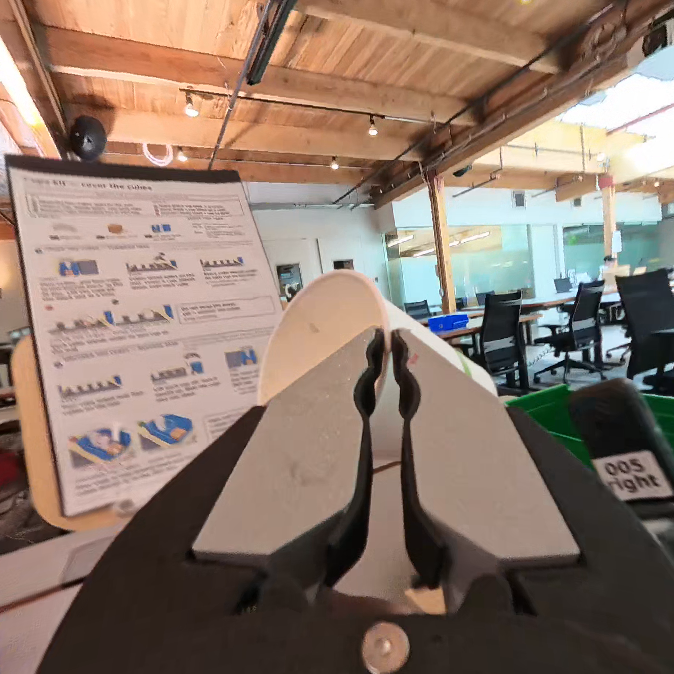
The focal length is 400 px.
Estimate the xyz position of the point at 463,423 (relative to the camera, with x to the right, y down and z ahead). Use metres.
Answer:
(0.029, 0.020, 0.086)

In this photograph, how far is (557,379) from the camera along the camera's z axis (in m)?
3.993

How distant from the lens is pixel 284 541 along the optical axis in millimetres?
65

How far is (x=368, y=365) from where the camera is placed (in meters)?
0.109

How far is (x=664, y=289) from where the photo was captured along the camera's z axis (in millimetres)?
2088

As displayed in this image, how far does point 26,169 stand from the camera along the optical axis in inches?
23.03

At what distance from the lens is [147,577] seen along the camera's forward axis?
0.062 m

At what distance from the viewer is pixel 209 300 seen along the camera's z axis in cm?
58.1

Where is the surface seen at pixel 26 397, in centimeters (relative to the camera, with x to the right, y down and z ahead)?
(-32.3, 7.0, 47.3)

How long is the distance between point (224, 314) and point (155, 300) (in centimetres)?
8.2

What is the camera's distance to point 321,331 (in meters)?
0.178

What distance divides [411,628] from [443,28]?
448.3cm

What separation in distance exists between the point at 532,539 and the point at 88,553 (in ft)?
2.297

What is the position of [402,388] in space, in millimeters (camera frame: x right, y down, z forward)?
(19, 15, 107)

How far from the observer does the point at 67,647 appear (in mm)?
55
